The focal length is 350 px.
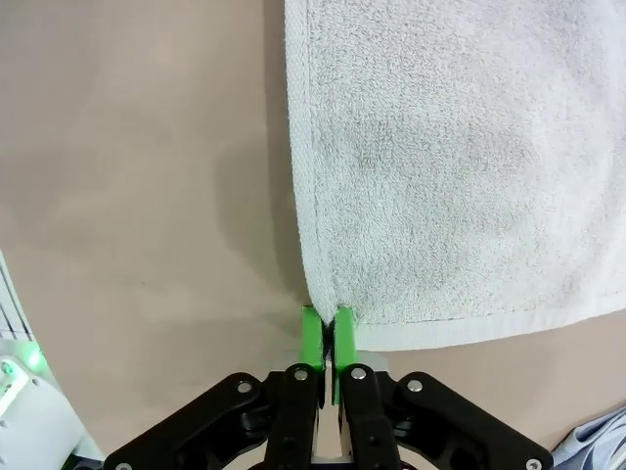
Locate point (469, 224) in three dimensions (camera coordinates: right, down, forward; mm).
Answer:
(66, -7, 140)

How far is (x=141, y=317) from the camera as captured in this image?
0.15 metres

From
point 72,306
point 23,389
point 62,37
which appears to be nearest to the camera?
point 62,37

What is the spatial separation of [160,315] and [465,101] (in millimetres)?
158

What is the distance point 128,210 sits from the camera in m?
0.13

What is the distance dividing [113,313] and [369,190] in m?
0.13

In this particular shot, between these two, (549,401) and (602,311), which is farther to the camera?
(549,401)

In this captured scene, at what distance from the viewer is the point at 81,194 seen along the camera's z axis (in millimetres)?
123

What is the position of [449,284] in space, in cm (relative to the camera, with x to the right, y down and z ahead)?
(6.0, 1.9, 15.0)

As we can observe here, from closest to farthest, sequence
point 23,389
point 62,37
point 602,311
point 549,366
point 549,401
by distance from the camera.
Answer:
point 62,37 → point 602,311 → point 549,366 → point 549,401 → point 23,389

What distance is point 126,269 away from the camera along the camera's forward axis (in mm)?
139

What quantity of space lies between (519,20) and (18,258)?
0.25 meters

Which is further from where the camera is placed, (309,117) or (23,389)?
(23,389)

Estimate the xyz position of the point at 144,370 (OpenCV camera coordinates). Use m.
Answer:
(-0.089, 0.067, 0.162)

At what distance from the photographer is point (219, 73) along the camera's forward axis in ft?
0.37

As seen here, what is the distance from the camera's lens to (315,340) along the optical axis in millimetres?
125

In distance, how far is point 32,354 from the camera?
0.31m

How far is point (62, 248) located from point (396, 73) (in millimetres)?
157

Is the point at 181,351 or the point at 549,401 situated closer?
the point at 181,351

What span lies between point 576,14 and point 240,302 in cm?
20.5

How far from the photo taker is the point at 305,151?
0.407 ft

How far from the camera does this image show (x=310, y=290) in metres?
0.14
